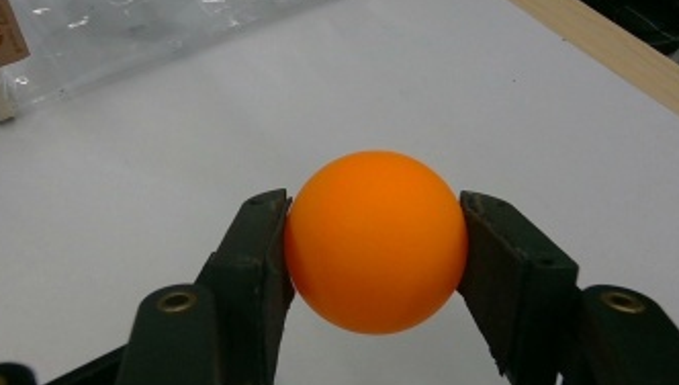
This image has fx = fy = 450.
### Guess how far the orange ball at pixel <375, 240> is from the lens. (in centimeters)
7

### Guess how far the surface at <526, 175> is from the lens. (in centimeters)
25

### Guess how far the surface at <426, 11> is from the lens. (in centimeters)
32

### Guess how far the surface at <569, 189> is from the lens. (in centimeters)
25

### Guess how far the surface at <136, 277> is from the lens. (in centimeters)
19

### Guess how far the surface at <131, 160> is from the lens. (in centimeters)
22

### Are the camera and the surface at <342, 31> separated by more than 20 centimeters? Return a boolean.
True

### Quick check: how far is the orange ball at pixel <375, 240> from the surface at <301, 355> in centimeters?
12

